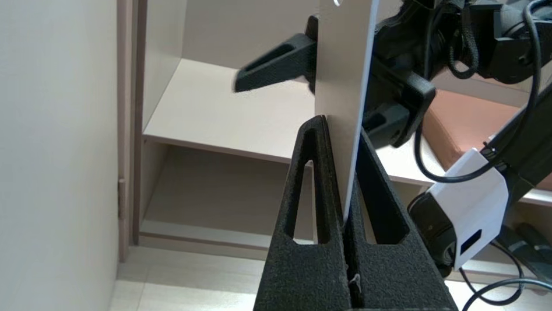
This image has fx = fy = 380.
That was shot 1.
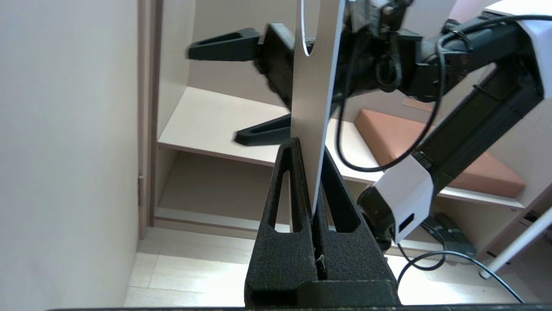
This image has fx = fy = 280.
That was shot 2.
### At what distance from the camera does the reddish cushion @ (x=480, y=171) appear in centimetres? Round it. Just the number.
109

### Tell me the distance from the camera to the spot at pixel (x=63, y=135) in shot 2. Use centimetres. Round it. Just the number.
36

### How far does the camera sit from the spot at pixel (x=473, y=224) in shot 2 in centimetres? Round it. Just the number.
130

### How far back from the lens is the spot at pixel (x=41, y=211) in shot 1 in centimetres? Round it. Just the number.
45

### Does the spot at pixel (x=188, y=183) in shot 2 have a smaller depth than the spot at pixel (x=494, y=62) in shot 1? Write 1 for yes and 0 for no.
0

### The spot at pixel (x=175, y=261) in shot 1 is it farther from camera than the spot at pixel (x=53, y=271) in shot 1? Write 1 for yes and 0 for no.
1

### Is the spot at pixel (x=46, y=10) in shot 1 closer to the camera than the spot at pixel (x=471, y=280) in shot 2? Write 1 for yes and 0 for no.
1

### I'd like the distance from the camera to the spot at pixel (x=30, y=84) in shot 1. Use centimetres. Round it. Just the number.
39

